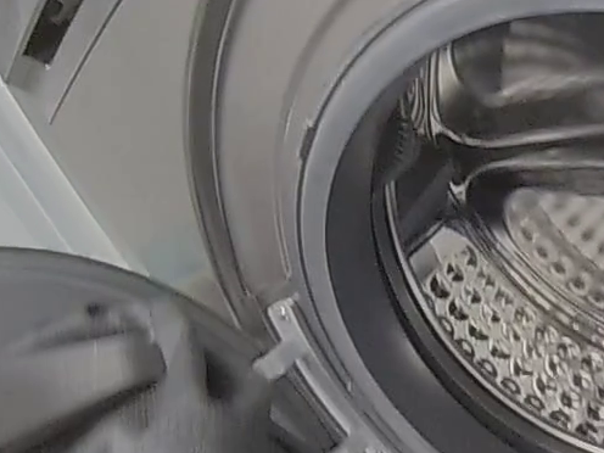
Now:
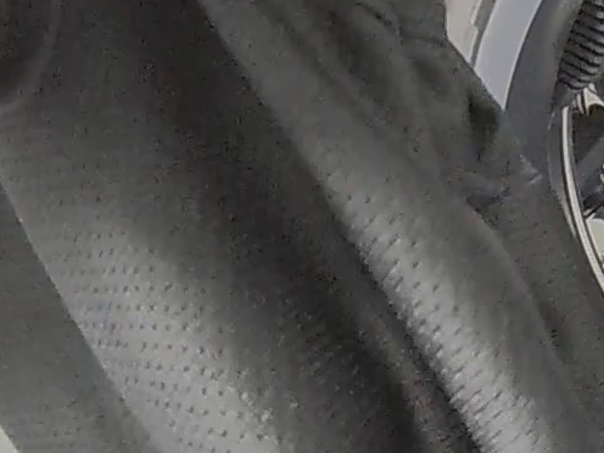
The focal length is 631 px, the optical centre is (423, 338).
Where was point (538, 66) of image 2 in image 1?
[354, 178]
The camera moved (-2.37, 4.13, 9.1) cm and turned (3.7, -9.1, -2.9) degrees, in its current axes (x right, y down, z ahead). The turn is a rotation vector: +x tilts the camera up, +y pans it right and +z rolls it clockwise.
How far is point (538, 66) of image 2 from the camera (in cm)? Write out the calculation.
In image 1: (354, 178)
Lens distortion: too large to triangulate
Depth: about 22.1 cm
